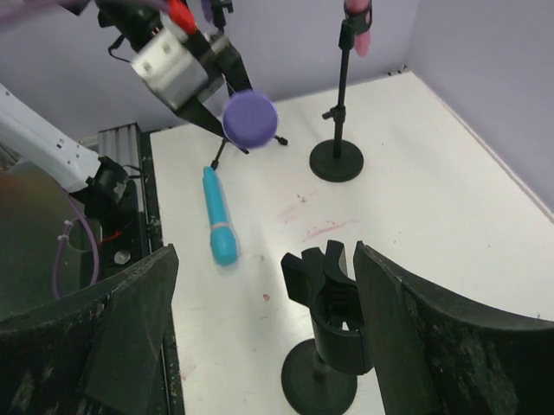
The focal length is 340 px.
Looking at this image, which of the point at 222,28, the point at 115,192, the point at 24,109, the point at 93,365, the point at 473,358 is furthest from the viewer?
the point at 222,28

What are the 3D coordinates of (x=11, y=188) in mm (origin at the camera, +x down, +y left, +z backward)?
(-47, 596, -747)

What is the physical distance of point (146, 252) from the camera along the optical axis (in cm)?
63.6

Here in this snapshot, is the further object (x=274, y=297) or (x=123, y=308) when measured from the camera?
(x=274, y=297)

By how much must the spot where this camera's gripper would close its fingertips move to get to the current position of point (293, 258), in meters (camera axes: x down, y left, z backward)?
(0.019, -0.017, -0.119)

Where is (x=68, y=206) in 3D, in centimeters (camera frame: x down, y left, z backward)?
(-0.7, 44.2, -70.7)

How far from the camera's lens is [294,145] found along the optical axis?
775 millimetres

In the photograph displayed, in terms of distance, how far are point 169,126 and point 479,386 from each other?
923 mm

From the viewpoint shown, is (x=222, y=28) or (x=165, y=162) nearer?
(x=222, y=28)

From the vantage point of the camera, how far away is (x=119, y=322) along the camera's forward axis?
9.4 centimetres

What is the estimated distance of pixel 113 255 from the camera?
63.0cm

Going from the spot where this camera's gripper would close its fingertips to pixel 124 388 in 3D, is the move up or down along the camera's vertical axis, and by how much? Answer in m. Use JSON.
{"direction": "down", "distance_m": 0.032}

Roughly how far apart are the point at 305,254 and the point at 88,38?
678 millimetres

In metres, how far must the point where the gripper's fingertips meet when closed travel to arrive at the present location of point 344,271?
0.132

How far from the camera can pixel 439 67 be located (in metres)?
0.834

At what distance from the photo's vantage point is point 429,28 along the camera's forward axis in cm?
82.6

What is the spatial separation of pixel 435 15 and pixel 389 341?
0.919 meters

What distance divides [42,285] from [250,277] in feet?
1.233

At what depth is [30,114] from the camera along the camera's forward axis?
479mm

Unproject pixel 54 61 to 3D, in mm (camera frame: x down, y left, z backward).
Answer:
(-300, 457, -681)

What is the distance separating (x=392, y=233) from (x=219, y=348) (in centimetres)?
36.3

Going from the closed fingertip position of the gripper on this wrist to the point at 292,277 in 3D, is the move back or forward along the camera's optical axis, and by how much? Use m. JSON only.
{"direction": "forward", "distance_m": 0.119}

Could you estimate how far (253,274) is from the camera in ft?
1.963

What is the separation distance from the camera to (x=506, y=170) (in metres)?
0.699

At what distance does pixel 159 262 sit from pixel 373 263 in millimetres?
78

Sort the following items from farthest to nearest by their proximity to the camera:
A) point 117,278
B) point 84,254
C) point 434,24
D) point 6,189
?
point 434,24, point 6,189, point 84,254, point 117,278
